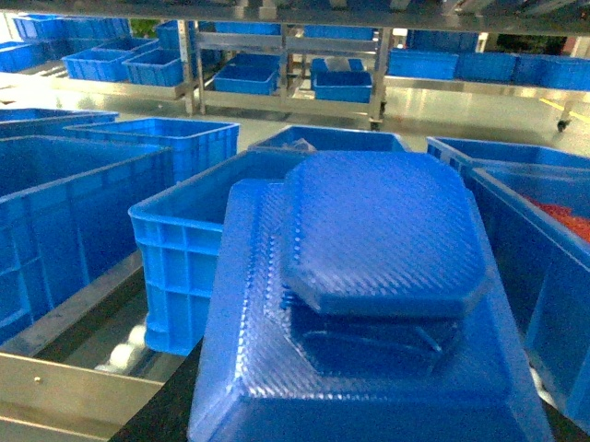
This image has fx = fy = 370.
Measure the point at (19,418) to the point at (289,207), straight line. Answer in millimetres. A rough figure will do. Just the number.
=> 464
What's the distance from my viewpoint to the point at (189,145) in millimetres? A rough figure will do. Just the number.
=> 865
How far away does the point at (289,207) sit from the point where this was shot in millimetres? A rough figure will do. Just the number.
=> 71
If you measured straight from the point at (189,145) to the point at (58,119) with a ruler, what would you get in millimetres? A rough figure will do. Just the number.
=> 448
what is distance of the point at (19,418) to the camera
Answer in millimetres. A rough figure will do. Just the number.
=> 377
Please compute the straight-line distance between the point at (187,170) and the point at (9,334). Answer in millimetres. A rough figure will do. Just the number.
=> 543
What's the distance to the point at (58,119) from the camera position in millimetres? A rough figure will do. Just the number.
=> 1015
